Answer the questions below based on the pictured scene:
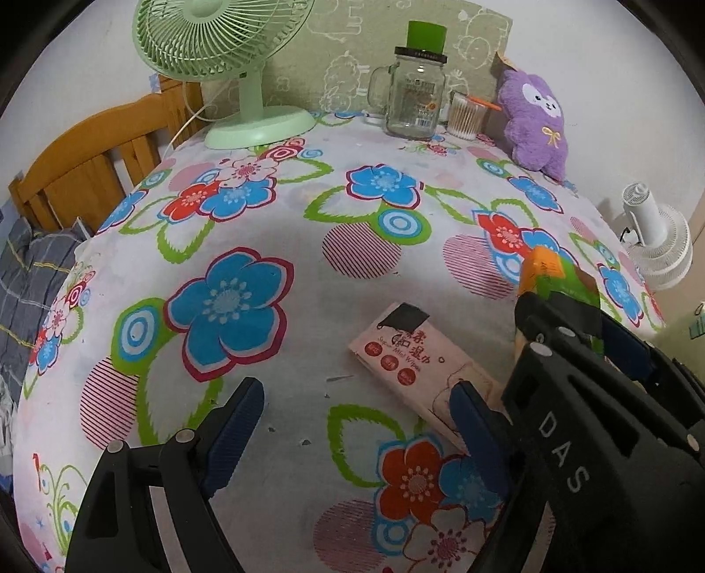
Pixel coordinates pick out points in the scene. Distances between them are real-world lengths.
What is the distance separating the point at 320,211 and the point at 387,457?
0.178 meters

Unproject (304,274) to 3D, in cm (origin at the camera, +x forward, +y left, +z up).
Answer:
(16.6, 3.2, 2.1)

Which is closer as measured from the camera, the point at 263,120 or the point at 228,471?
the point at 228,471

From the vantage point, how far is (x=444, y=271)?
176mm

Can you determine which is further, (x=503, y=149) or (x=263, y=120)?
(x=503, y=149)

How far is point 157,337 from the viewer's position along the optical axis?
0.434 ft

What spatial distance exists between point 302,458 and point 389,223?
0.560ft

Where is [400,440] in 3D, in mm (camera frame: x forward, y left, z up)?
(114, -21, -61)

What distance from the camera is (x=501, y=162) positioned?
1.063ft

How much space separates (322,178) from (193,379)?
207 millimetres

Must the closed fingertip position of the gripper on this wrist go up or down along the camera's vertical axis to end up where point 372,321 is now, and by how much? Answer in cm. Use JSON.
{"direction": "up", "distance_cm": 2.7}

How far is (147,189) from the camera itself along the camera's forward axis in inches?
9.21

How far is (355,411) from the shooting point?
0.121m

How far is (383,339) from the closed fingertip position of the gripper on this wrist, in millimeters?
25

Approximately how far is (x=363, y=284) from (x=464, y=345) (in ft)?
0.229

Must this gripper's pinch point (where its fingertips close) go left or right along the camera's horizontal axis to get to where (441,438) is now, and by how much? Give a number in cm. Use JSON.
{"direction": "right", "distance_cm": 4.1}

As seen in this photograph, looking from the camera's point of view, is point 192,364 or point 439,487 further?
point 192,364

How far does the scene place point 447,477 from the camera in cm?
10.3

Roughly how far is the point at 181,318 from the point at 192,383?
0.045 m

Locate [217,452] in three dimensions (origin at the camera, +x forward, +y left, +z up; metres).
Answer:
(0.068, 0.043, -0.044)

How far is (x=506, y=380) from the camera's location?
13.2 centimetres

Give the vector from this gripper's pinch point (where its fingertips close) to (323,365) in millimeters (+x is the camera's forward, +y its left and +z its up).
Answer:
(3, 16, 6)

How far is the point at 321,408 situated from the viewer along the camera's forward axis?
0.120 meters

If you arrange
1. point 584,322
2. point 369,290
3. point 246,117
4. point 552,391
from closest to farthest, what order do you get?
1. point 552,391
2. point 584,322
3. point 369,290
4. point 246,117

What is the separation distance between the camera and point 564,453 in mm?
37

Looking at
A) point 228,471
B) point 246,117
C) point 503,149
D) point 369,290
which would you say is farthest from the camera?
point 503,149

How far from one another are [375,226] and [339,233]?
28 millimetres
